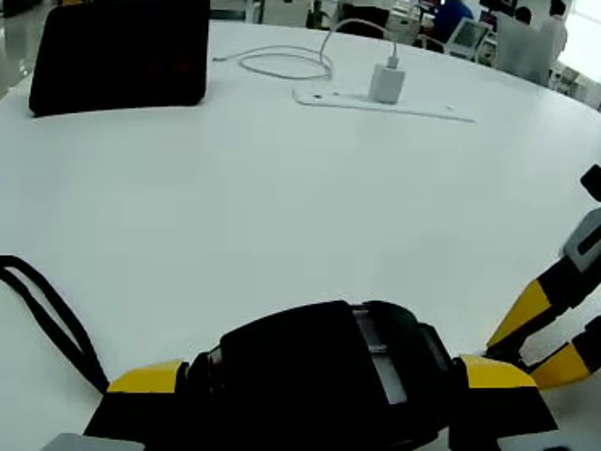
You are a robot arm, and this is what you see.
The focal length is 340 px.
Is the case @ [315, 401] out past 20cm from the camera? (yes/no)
No
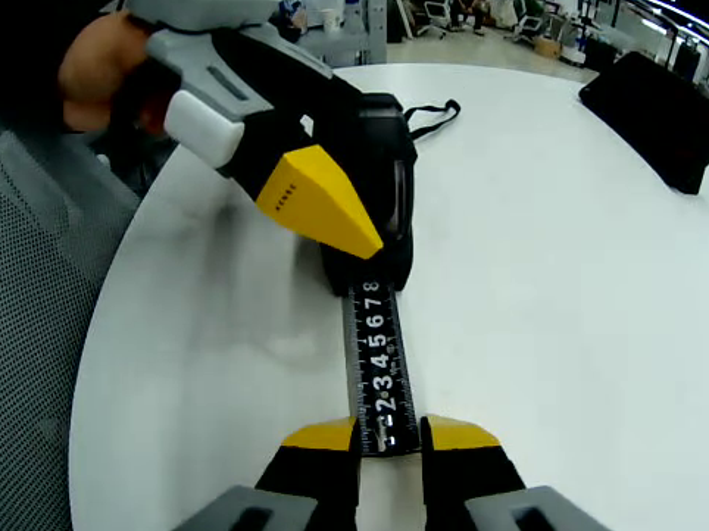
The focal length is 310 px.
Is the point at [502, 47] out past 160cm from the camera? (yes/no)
Yes
